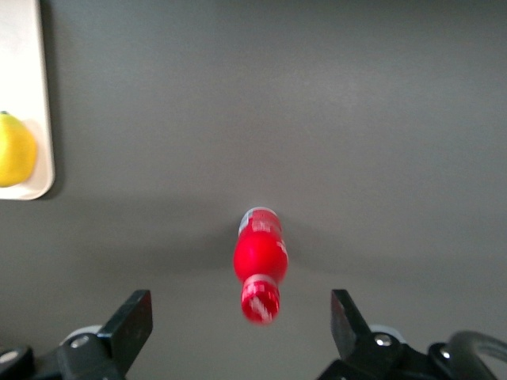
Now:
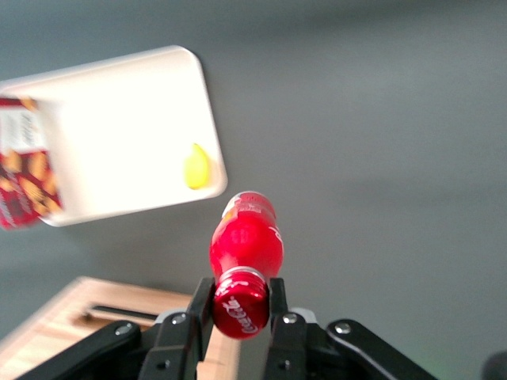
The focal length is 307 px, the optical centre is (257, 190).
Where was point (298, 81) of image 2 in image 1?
[185, 58]
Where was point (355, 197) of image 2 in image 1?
hidden
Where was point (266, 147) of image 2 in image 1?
[123, 145]
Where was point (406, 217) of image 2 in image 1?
[314, 293]
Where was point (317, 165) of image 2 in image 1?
[194, 189]
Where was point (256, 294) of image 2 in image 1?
moved
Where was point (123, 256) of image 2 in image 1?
out of view
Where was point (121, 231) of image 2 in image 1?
out of view
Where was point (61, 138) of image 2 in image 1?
out of view
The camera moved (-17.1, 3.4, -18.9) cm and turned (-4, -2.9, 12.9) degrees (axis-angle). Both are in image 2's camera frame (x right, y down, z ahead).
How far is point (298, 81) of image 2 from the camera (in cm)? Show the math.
Same point in image 1: (185, 58)
Lens distortion: small
Without the rotation = (185, 58) rotated by (4, 2.9, -12.9) degrees = (169, 52)
Parallax in x = 169 − 298 = -129 px
Pixels from centre = 169 − 257 = -88 px
Depth = (focal length × move right − pixels from centre × move ahead) ÷ parallax = (307 × (-17.1) − (-88) × (-18.9)) ÷ (-129) = (-5249.7 − 1663.2) ÷ (-129) = -6912.9 ÷ (-129) = 53.6 cm
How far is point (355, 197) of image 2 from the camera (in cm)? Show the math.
Same point in image 1: hidden, so can't triangulate
Depth ≈ 58.5 cm
